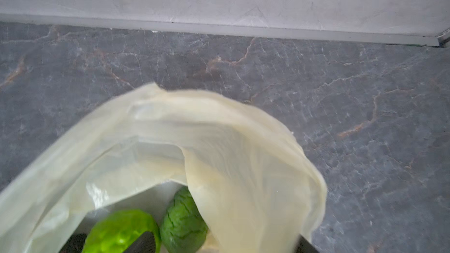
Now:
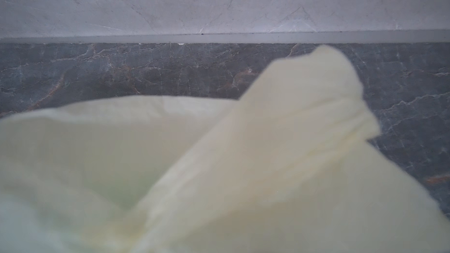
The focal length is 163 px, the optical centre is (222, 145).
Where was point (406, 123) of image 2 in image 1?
[327, 98]
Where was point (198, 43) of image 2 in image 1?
[170, 31]
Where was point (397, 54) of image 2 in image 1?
[322, 49]
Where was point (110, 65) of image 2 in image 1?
[80, 50]
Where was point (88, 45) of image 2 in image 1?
[48, 26]
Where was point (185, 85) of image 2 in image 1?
[163, 70]
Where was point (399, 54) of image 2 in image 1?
[323, 48]
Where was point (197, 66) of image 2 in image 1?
[172, 53]
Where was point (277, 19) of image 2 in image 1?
[238, 15]
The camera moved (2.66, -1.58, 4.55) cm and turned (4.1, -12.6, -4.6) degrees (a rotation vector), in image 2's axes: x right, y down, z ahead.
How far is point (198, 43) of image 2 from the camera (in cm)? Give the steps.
Match in image 1: (170, 31)
Lens distortion: small, but non-square pixels can throw off triangulation
Estimated depth ~ 23.9 cm
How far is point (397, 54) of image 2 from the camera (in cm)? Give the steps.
Match in image 1: (322, 49)
Lens distortion: small, but non-square pixels can throw off triangulation
Estimated depth ~ 21.1 cm
